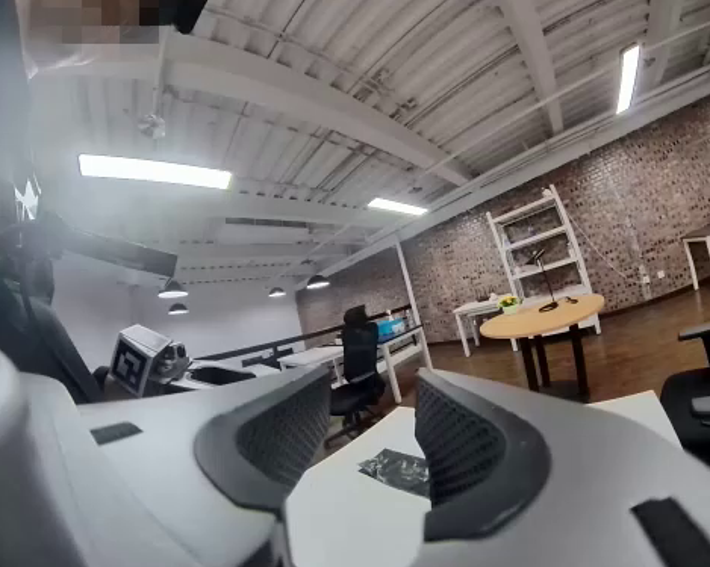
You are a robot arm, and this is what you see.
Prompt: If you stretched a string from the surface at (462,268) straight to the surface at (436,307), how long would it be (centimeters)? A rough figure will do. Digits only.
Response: 97

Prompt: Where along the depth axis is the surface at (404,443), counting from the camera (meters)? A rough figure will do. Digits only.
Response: 0.61

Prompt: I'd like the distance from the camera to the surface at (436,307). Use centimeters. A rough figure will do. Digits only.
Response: 442

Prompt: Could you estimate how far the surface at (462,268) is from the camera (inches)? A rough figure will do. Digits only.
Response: 154

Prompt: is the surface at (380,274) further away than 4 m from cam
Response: Yes.

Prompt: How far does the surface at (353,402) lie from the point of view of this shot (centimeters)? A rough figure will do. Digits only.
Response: 175

